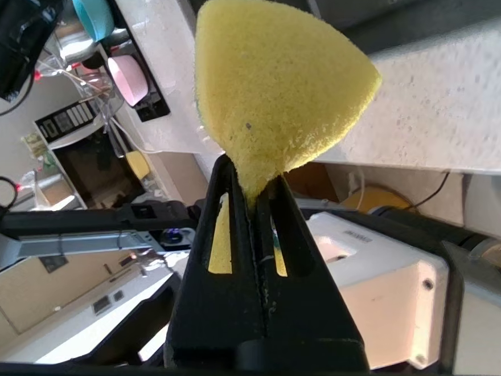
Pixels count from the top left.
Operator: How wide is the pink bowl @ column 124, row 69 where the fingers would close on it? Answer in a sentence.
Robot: It's about 0.070 metres across.
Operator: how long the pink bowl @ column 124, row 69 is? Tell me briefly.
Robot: Approximately 0.113 metres.
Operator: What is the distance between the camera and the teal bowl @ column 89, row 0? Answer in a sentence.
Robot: The teal bowl @ column 89, row 0 sits about 0.811 metres away.
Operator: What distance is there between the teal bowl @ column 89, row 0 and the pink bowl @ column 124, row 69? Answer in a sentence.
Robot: It comes to 0.163 metres.
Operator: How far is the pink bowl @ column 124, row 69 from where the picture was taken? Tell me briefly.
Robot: Close to 0.861 metres.
